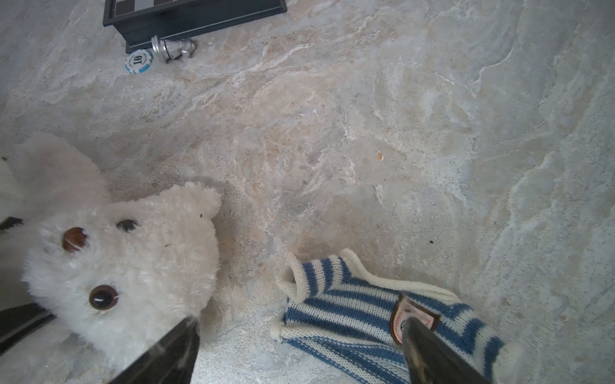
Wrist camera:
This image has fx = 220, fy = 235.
The blue-and-white striped shirt @ (x=352, y=315) and the poker chip @ (x=138, y=60): which one is closer to the gripper's fingertips? the blue-and-white striped shirt
Which horizontal side of the folded chessboard @ (x=187, y=13) does the robot's hand occupy in the photo? right
Which way in the image, up or down, should the robot move the folded chessboard @ (x=187, y=13) to put it at the blue-and-white striped shirt @ (x=352, y=315)? down
Which is it for the blue-and-white striped shirt @ (x=352, y=315) to reach the folded chessboard @ (x=187, y=13): farther from the camera, or closer to it? farther
